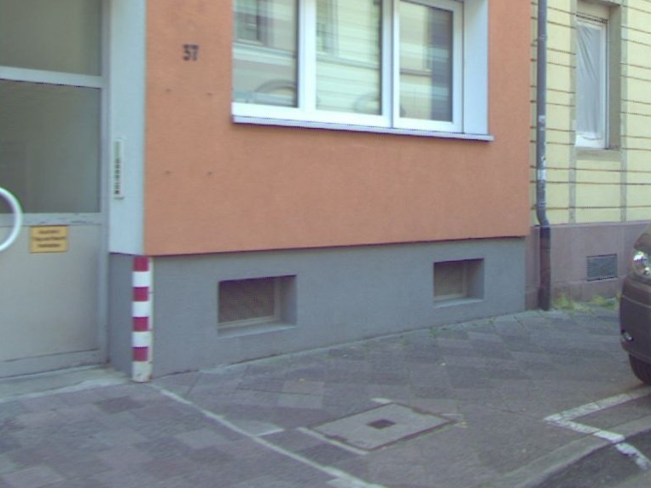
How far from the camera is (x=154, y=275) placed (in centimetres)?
596

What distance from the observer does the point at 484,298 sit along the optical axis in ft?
28.2

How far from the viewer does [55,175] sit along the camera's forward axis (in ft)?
22.9

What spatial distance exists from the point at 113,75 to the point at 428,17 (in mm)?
3629

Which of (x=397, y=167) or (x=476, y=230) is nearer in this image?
(x=397, y=167)

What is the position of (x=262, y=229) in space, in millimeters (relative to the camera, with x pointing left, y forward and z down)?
(492, 6559, -114)

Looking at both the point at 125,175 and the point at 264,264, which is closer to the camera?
the point at 125,175

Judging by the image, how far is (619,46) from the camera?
34.4ft

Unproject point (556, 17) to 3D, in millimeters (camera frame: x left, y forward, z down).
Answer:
(-2561, 9382, -2425)

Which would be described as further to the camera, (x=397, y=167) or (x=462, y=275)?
(x=462, y=275)

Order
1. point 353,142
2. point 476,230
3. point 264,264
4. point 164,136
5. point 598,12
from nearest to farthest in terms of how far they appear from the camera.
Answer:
1. point 164,136
2. point 264,264
3. point 353,142
4. point 476,230
5. point 598,12

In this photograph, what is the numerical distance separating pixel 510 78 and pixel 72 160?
4.49m

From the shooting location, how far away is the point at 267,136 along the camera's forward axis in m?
6.53

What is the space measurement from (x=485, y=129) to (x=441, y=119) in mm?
459

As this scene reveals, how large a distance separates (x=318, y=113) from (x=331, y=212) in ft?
2.91

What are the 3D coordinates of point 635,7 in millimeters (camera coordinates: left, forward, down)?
(-3853, 10573, -2844)

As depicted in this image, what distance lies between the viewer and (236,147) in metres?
6.34

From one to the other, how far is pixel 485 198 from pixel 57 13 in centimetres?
438

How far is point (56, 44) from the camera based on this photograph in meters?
6.92

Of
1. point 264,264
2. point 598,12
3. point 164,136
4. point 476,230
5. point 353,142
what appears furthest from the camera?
point 598,12

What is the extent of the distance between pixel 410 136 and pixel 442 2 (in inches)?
63.9

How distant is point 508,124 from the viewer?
871 cm

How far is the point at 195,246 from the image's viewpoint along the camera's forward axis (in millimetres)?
6155
